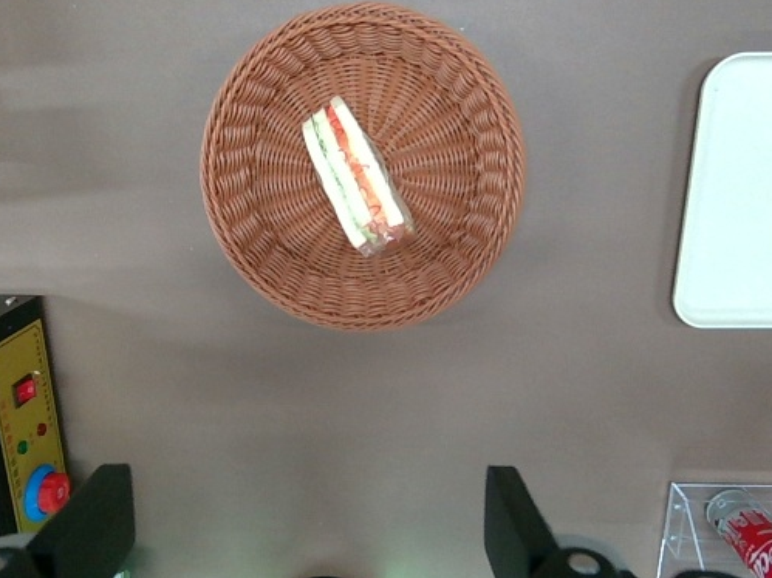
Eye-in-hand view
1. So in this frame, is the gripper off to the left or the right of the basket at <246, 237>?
Right.
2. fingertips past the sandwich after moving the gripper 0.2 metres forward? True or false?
False.
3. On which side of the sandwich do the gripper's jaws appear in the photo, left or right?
Left.
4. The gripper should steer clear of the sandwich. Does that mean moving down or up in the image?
Down.
